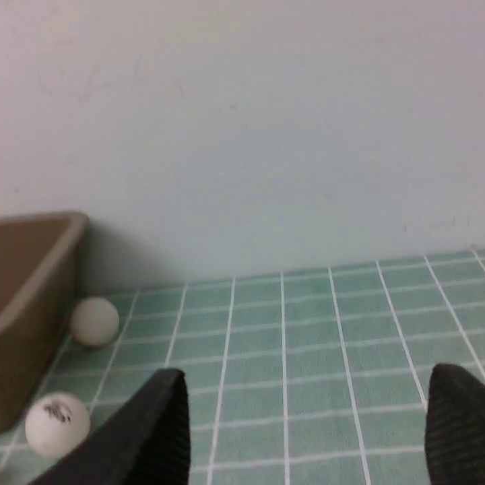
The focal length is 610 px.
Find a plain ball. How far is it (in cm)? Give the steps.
Pixel: (94, 320)
Endpoints: (94, 297), (94, 346)
Span in pixels = 346 − 297 = 49 px
Real span ≈ 4.1 cm
Distance from the camera = focal length × real span ÷ span in pixels = 610 × 4.1 ÷ 49 = 51.0 cm
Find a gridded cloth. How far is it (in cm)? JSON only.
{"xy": [307, 347], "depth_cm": 49.2}
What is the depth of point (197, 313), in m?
0.56
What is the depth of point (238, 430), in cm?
41.3
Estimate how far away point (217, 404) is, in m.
0.44
